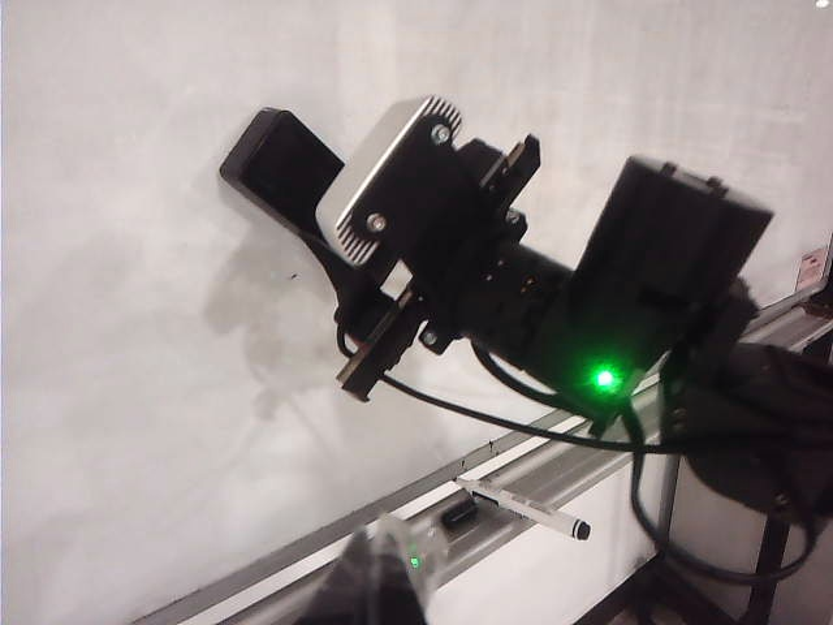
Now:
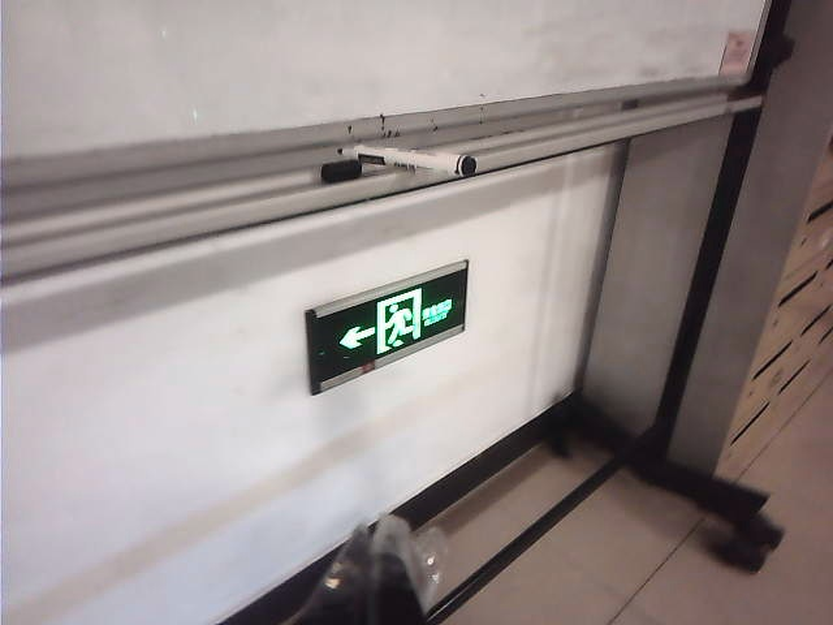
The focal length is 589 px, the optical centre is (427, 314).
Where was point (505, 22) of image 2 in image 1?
hidden
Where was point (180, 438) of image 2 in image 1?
out of view
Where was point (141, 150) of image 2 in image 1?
[296, 542]
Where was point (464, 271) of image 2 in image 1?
hidden
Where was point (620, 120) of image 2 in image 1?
hidden
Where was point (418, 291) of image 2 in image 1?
hidden
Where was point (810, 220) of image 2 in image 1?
out of view
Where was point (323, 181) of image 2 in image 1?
[446, 529]
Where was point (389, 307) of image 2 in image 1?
hidden
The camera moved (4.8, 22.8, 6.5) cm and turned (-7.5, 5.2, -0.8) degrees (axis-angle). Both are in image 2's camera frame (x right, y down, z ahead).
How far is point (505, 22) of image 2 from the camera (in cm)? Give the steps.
Same point in image 1: hidden, so can't triangulate
Depth by eye ≈ 59.2 cm
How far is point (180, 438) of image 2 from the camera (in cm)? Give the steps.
Same point in image 1: out of view, so can't triangulate
Depth by eye ≈ 85.2 cm
